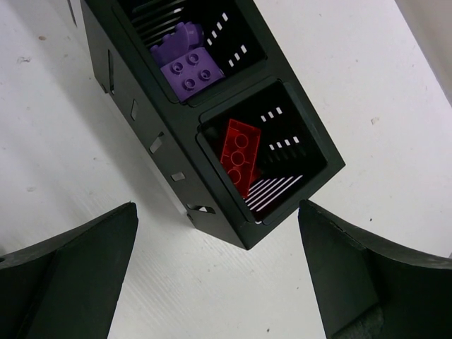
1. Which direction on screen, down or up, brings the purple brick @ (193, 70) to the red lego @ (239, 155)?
Down
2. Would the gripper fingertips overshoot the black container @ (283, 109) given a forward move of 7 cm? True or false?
False
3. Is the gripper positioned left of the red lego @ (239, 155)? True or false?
True
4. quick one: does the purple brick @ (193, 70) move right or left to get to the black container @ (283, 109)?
Right
